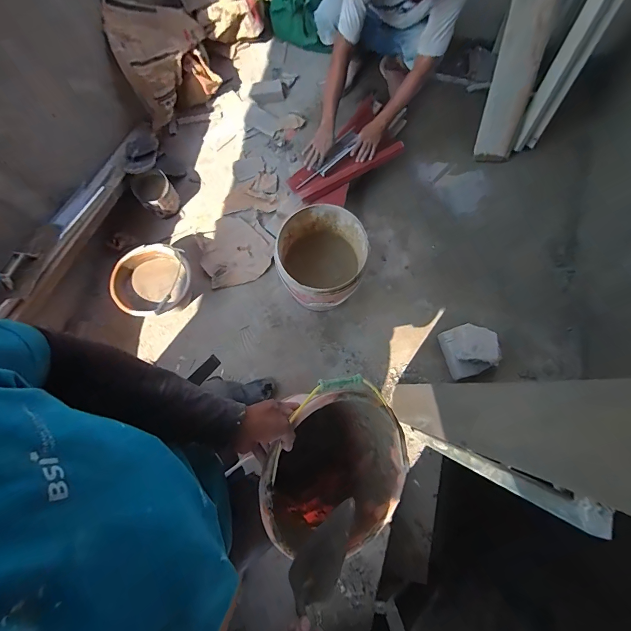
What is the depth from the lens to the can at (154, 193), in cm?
146.3
